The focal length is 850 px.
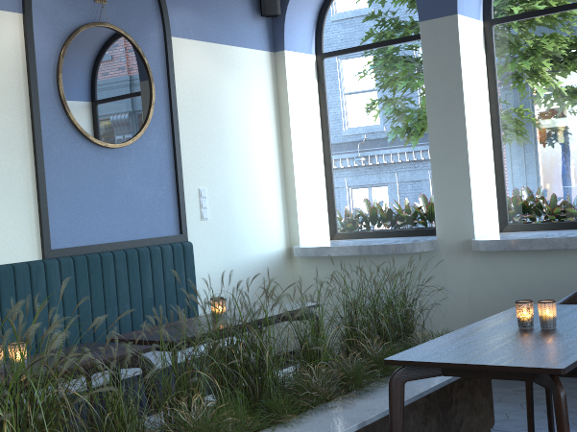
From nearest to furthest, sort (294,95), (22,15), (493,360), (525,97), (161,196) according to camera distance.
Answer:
(493,360) → (22,15) → (161,196) → (525,97) → (294,95)

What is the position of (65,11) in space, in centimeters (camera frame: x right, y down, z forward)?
(-145, -134, 554)

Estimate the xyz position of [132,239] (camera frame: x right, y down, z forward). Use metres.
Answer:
(-1.08, 0.16, 5.92)

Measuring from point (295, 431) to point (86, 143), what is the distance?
2928mm

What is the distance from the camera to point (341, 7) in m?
7.52

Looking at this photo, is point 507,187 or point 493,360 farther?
point 507,187

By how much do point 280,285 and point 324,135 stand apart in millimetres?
1438

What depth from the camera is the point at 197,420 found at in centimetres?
321

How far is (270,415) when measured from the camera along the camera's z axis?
3543 millimetres

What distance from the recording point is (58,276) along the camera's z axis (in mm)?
5290

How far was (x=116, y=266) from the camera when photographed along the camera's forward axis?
5.68m

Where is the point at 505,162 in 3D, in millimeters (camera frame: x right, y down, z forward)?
(1714, -422, 6713)

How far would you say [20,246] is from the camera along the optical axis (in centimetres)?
517

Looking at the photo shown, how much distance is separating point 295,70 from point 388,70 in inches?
31.8

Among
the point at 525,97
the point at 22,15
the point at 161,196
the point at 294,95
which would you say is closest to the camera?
the point at 22,15

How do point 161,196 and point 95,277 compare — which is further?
point 161,196

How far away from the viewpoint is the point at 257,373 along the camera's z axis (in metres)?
3.64

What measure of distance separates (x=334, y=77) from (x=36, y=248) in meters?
3.38

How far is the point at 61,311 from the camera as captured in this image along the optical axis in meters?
5.30

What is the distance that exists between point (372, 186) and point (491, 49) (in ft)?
5.09

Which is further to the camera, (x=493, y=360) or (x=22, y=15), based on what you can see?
(x=22, y=15)

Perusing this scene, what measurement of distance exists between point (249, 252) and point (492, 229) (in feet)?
6.40

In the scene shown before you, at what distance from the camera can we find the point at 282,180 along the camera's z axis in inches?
290
